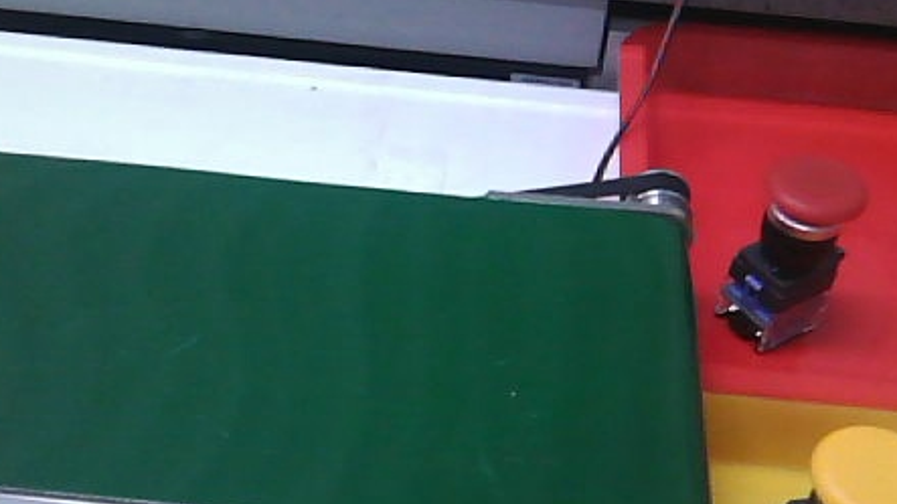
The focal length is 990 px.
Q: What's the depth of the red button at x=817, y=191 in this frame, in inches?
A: Approximately 14.5 inches.
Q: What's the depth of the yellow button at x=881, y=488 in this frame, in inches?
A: Approximately 11.3 inches.
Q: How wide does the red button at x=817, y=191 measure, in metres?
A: Approximately 0.035 metres.
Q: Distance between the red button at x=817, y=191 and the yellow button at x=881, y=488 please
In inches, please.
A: Approximately 5.1 inches.
